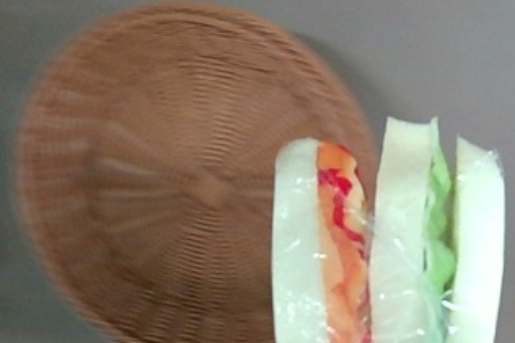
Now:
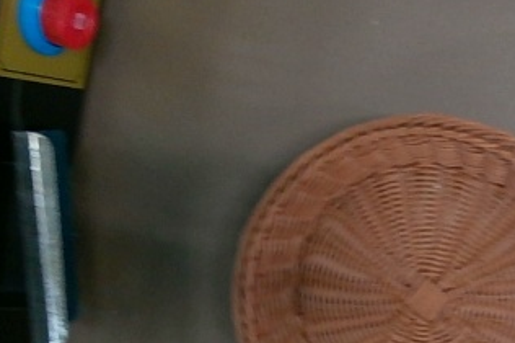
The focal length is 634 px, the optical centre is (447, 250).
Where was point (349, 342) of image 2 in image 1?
[148, 239]
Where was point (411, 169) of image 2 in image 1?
[179, 62]
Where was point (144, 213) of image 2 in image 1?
out of view
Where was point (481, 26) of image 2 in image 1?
out of view
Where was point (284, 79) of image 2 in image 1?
out of view
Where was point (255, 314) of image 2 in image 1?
[41, 214]
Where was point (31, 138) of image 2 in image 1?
out of view
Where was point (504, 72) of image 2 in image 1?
out of view
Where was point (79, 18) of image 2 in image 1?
out of view
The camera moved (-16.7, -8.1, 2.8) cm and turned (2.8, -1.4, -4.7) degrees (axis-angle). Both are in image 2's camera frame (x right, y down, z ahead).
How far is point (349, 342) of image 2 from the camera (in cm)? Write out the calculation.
In image 1: (148, 239)
Lens distortion: small
Corrected for the turn = (148, 239) rotated by (-2.8, 1.4, 4.7) degrees = (167, 246)
Disparity in x = 167 − 349 = -182 px
Pixels from centre = 167 − 447 = -280 px
Depth = (focal length × move right − pixels from centre × move ahead) / disparity = (634 × (-16.7) − (-280) × 2.8) / (-182) = (-10587.8 − (-784)) / (-182) = -9803.8 / (-182) = 53.9 cm
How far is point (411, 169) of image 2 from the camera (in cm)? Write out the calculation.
In image 1: (179, 62)
Lens distortion: small
Corrected for the turn = (179, 62) rotated by (-2.8, 1.4, 4.7) degrees = (215, 77)
Disparity in x = 215 − 411 = -196 px
Pixels from centre = 215 − 447 = -232 px
Depth = (focal length × move right − pixels from centre × move ahead) / disparity = (634 × (-16.7) − (-232) × 2.8) / (-196) = (-10587.8 − (-649.6)) / (-196) = -9938.2 / (-196) = 50.7 cm
